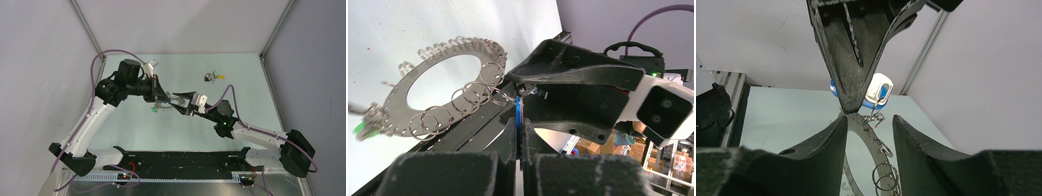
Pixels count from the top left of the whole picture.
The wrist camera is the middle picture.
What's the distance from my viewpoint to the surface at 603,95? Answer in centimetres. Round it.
Roughly 18 centimetres.
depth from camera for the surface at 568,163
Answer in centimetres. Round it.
I'd estimate 3 centimetres.
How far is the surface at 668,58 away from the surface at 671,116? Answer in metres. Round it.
They're about 0.61 metres apart.
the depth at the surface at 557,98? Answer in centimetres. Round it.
I'd say 21 centimetres.
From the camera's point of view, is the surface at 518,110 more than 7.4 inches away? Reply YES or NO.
NO
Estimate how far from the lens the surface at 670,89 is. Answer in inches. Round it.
About 7 inches.
